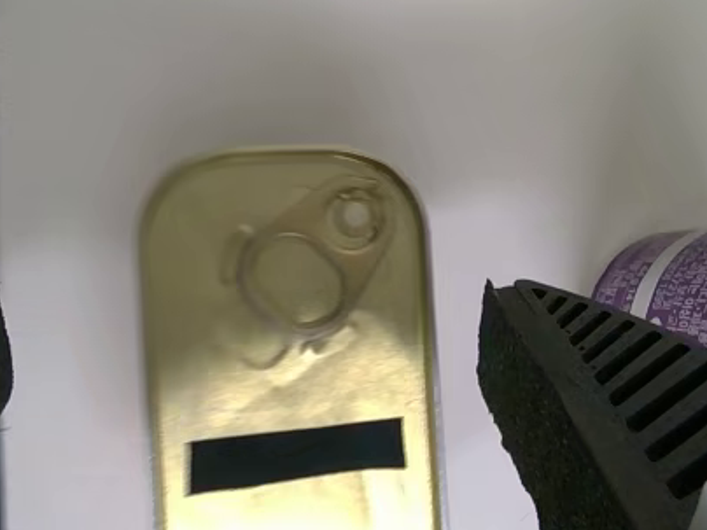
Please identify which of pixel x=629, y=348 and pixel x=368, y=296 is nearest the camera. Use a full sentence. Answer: Of pixel x=629, y=348 and pixel x=368, y=296, the camera is closer to pixel x=629, y=348.
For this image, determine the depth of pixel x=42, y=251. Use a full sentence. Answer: Pixel x=42, y=251 is at a depth of 163 millimetres.
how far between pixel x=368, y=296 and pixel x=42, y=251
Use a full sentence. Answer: The distance of pixel x=368, y=296 from pixel x=42, y=251 is about 83 millimetres.
